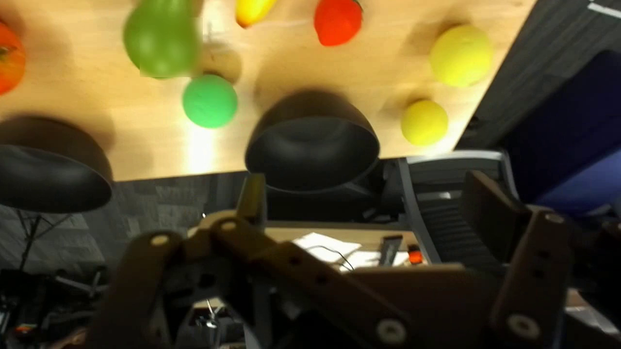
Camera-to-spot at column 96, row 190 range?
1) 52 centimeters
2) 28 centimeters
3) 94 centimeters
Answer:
1)
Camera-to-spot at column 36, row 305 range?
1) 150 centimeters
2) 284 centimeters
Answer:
2)
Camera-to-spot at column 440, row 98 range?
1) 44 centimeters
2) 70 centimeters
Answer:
1)
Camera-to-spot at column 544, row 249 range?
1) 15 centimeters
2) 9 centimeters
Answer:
2)
